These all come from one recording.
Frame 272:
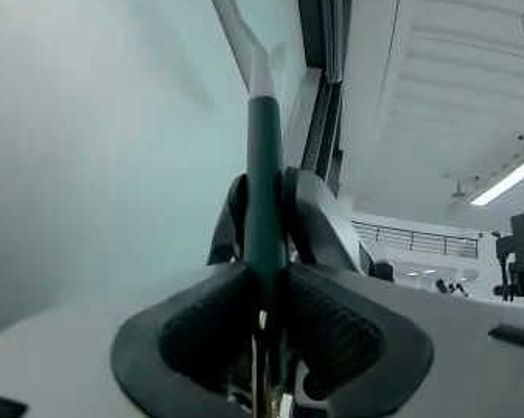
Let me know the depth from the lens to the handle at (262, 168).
Around 0.11 metres.
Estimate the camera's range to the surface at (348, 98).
Around 1.61 metres.
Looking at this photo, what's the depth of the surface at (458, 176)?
Around 2.46 metres.
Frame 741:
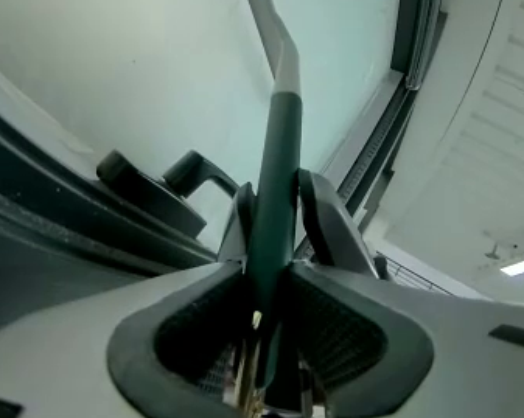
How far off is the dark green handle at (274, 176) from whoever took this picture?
Around 0.12 metres.
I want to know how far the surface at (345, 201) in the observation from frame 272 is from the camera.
Around 3.35 metres.
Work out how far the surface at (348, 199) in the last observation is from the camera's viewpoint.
Around 0.56 metres.
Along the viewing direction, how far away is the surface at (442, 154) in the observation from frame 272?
Around 2.20 metres.
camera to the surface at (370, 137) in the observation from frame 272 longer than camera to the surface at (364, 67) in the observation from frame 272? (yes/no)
Yes.
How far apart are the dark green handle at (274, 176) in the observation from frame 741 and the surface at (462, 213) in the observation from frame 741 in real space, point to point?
Around 3.12 metres.
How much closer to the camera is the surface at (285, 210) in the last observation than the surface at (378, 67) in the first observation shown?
1.16 metres.
